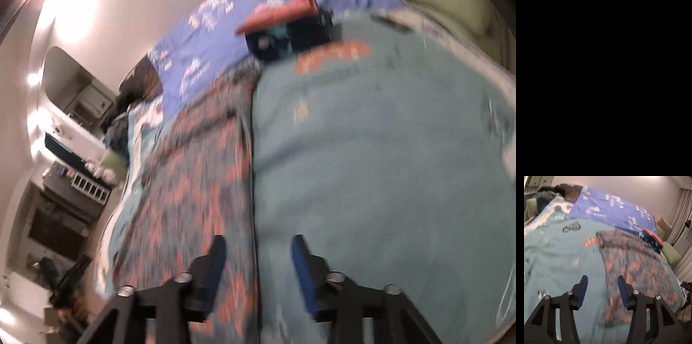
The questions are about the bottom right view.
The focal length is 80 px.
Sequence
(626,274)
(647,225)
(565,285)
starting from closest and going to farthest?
(565,285), (626,274), (647,225)

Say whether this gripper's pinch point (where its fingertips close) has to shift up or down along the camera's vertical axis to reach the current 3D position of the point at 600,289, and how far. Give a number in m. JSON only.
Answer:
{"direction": "down", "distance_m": 0.054}

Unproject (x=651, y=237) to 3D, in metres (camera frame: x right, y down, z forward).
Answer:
(0.376, -0.187, 0.594)

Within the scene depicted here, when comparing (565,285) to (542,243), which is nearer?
(565,285)

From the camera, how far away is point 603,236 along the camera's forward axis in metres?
0.448

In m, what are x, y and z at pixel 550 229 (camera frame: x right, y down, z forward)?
(-0.455, -0.243, 0.472)

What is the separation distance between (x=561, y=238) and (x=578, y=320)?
18.38 inches

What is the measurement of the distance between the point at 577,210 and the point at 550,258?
0.819m

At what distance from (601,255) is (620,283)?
0.228 meters

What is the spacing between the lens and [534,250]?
0.929ft

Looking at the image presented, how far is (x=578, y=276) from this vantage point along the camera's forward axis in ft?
0.836

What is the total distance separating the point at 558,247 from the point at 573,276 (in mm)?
220

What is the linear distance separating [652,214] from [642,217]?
437mm

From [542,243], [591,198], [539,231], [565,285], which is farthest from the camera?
[591,198]

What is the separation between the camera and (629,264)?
318 millimetres

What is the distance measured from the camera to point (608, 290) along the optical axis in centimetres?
21.8

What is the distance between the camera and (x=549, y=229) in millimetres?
467

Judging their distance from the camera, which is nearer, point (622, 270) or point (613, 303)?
point (613, 303)

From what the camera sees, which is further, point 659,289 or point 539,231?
point 539,231

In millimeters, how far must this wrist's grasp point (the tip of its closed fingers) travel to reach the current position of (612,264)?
169

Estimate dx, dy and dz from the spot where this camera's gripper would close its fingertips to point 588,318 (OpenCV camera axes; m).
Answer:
(-0.037, 0.120, 0.030)

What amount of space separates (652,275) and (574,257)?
36.1cm

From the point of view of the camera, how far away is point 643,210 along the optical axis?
121.8 cm

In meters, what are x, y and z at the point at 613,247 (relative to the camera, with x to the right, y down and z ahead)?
(0.027, -0.058, 0.374)

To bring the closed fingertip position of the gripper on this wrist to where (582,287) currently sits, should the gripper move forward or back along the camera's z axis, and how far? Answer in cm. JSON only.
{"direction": "back", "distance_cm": 4.0}

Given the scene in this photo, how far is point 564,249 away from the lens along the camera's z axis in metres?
0.362

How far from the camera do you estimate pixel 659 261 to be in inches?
18.56
